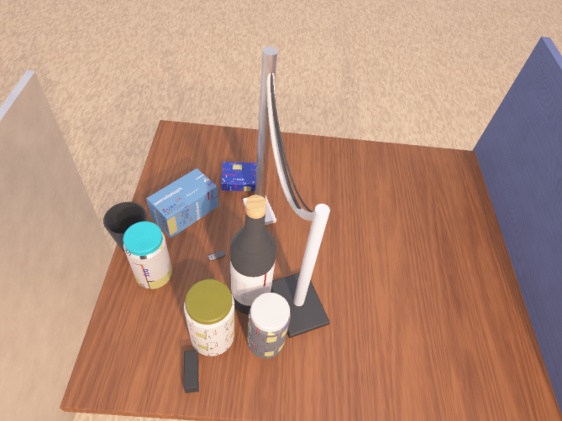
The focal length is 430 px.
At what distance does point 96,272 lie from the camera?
157.4 cm

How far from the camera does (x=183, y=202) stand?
88.8 centimetres

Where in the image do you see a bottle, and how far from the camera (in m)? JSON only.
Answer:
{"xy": [252, 257], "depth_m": 0.672}

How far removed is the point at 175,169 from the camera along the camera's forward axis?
1.036m

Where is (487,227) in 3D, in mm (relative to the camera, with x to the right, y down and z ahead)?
(489, 41, 1007)

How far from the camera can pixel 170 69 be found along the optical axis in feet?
9.030

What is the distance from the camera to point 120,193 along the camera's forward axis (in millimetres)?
2114

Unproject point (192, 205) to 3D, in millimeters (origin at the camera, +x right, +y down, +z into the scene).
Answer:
(-185, -11, 899)

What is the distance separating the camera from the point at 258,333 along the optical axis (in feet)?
2.274

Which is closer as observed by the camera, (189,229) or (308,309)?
(308,309)

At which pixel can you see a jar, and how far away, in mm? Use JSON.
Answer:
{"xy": [210, 316], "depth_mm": 661}

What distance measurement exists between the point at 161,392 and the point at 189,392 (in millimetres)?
47

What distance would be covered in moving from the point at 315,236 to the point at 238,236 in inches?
4.95

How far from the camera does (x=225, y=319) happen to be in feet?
2.226

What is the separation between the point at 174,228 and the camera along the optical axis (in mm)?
904

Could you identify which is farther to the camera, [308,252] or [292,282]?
[292,282]

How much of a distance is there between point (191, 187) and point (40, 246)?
21.34 inches

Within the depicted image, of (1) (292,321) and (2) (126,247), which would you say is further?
(1) (292,321)

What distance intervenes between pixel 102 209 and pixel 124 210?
4.248ft
